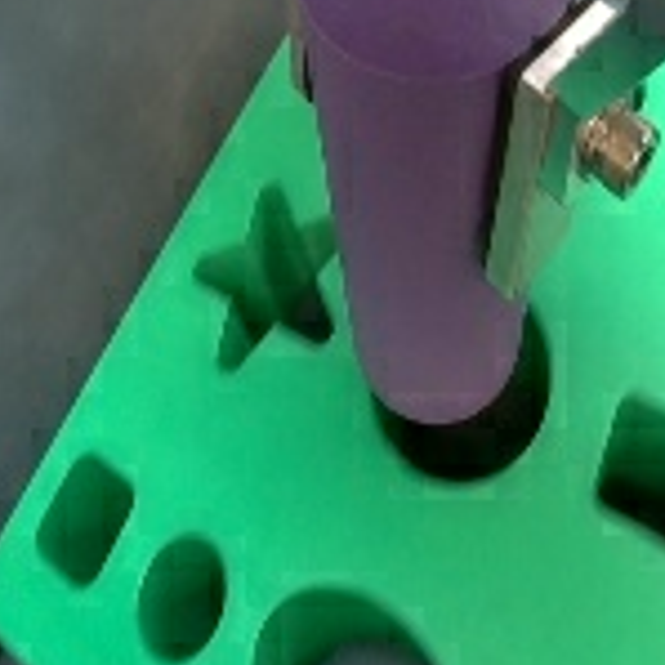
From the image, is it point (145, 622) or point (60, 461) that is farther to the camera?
point (60, 461)

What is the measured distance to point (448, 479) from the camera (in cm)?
23.8

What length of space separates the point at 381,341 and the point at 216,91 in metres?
0.18

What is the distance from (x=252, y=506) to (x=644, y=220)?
0.14m

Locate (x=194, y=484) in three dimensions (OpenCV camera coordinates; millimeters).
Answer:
(-41, 34, 215)

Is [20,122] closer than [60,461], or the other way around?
[60,461]

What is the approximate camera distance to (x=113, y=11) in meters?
0.30

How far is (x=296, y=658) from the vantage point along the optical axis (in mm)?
213

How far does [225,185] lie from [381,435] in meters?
0.10

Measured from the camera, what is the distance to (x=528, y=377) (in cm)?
22.8

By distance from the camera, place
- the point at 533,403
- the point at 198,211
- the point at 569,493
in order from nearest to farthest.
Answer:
the point at 569,493 < the point at 533,403 < the point at 198,211

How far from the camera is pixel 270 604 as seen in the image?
19.5cm

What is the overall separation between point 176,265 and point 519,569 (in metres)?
0.14

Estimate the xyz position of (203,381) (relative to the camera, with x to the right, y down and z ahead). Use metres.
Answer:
(-0.041, 0.012, 0.228)

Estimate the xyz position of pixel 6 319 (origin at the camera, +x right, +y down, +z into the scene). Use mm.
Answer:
(-122, -4, 270)

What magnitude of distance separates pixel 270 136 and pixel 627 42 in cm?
17.8

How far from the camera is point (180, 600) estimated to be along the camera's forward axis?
21.9 cm

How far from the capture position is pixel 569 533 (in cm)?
18.1

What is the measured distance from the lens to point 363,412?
0.21m

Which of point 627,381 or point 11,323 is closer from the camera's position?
point 627,381

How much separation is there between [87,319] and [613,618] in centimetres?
20.9

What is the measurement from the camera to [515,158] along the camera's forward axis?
111mm

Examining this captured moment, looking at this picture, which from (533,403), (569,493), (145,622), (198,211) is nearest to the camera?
(569,493)
